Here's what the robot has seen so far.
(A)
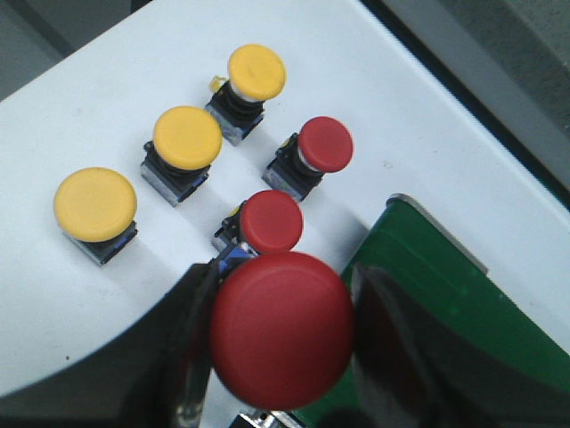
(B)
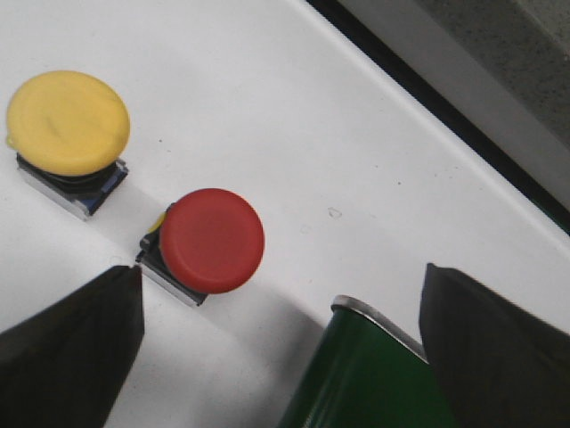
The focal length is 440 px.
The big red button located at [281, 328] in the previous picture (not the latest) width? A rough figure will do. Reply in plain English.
Somewhere near 35 millimeters.
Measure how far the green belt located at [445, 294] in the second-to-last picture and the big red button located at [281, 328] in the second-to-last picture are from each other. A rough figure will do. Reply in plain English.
I'd say 207 millimeters.
